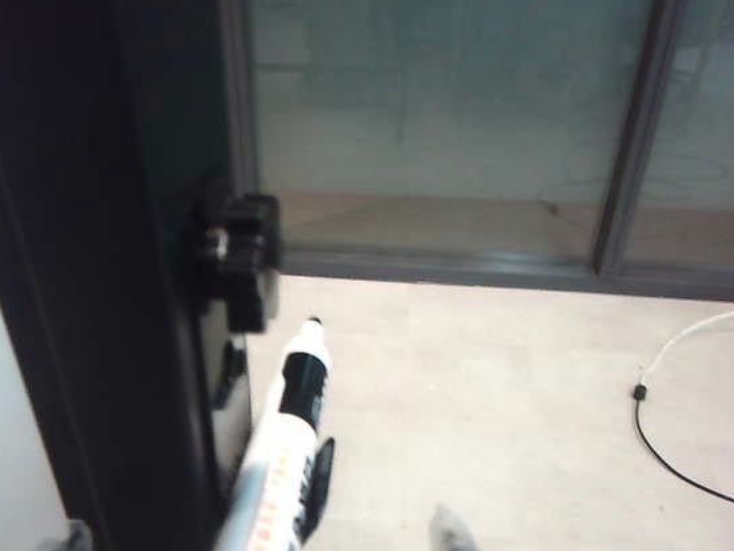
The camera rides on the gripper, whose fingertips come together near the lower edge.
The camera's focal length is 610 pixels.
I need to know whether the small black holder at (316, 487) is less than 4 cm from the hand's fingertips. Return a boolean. true
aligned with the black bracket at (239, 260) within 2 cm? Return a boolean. false
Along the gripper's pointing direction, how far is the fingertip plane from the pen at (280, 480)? about 1.9 cm
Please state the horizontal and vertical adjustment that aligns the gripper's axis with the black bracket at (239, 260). 0.3 cm left; 4.0 cm up
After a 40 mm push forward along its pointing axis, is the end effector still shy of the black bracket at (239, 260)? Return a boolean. false
